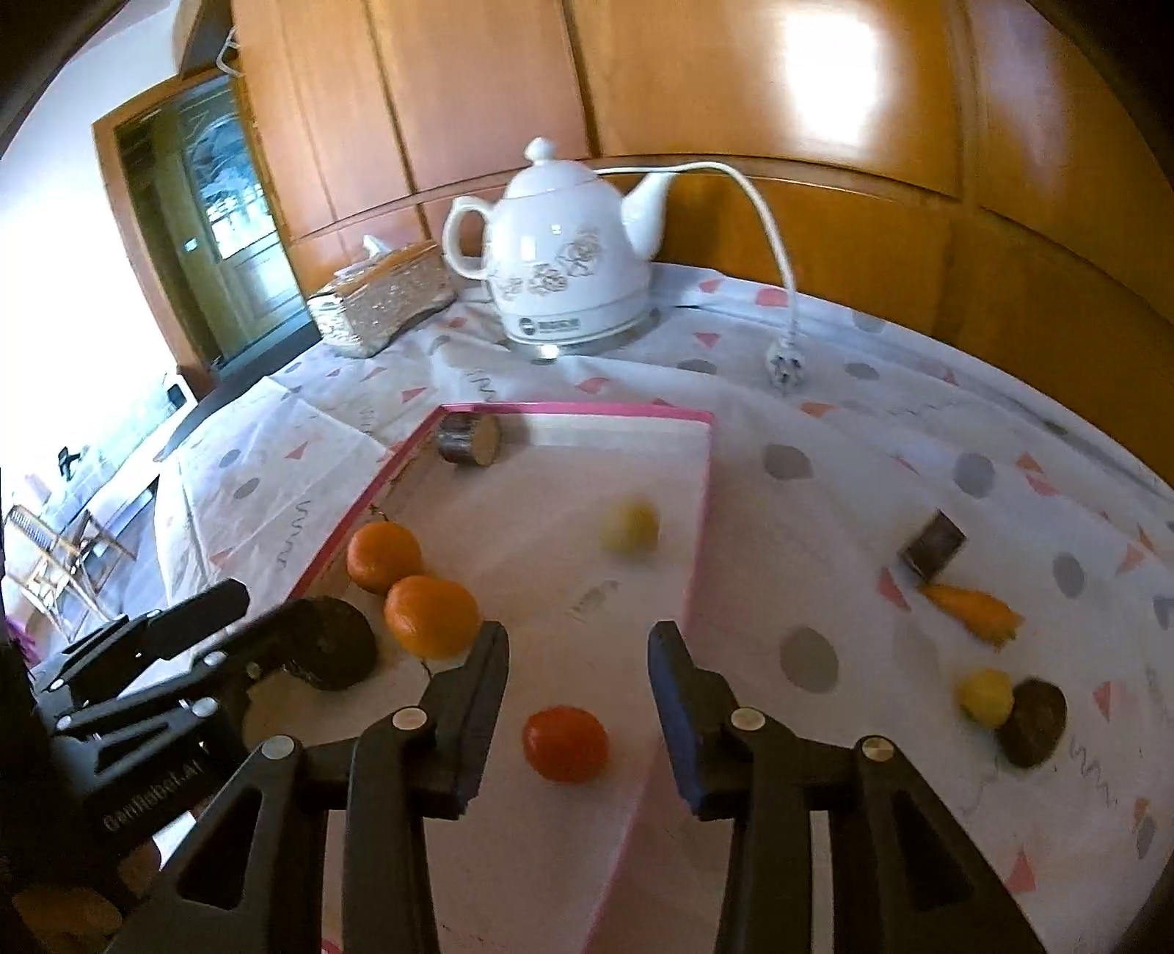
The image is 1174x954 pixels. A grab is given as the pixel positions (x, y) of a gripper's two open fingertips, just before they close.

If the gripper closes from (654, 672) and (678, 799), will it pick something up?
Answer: No

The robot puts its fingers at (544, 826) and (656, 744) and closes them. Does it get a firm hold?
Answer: No

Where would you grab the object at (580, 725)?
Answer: [[516, 787], [623, 710]]

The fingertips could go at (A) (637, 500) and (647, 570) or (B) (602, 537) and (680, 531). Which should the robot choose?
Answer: A

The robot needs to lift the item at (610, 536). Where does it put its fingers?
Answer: [[595, 557], [671, 506]]

